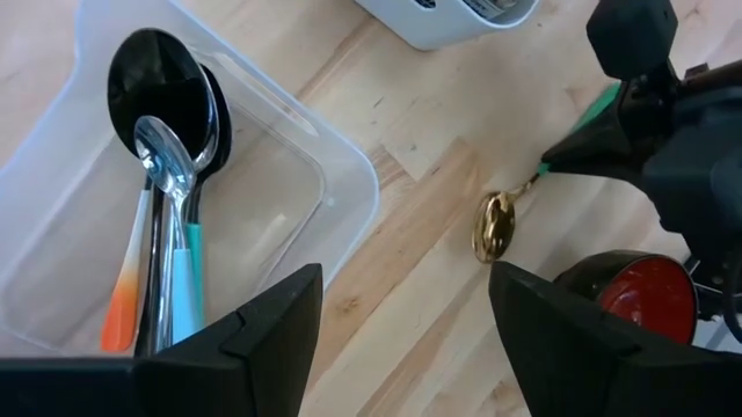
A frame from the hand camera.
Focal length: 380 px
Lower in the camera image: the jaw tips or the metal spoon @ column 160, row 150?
The jaw tips.

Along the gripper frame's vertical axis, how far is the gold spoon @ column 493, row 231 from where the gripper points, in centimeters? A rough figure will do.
Down by 6 cm.

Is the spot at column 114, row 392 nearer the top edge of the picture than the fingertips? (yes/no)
No.

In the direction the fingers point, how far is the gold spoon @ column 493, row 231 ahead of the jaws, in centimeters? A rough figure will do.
17 cm.

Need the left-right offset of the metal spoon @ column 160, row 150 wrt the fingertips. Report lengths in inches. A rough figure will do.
Left by 5 in.

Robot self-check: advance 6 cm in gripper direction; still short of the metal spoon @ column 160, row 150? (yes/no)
Yes.

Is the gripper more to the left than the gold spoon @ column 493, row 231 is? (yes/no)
Yes.

